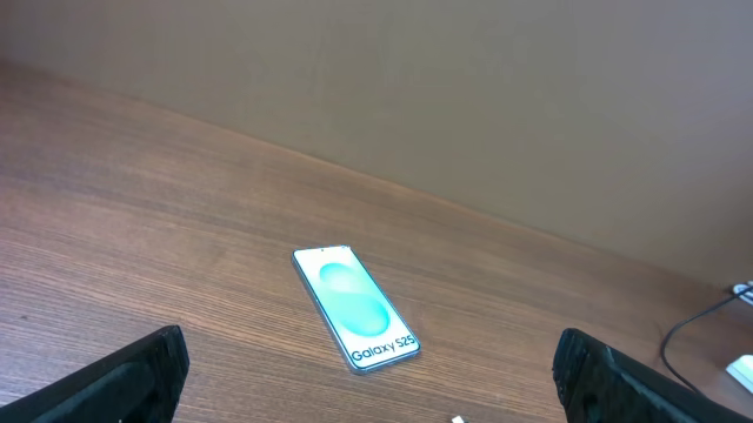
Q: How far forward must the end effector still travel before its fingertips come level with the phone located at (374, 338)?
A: Around 6.9 inches.
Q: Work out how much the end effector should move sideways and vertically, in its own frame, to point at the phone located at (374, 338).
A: 0.1 inches to the left / 6.6 inches down.
